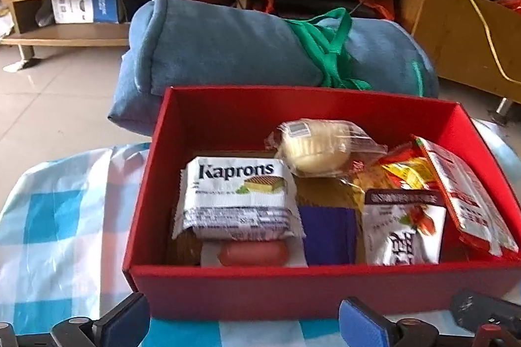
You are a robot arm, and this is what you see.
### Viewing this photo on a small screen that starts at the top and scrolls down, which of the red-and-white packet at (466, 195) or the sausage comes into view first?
the red-and-white packet

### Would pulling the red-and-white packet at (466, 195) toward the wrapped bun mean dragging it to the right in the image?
no

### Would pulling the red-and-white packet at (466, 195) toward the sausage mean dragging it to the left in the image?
yes

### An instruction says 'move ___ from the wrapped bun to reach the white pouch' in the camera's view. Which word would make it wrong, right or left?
left

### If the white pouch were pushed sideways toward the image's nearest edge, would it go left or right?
right

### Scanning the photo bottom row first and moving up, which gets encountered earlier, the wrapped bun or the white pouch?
the white pouch

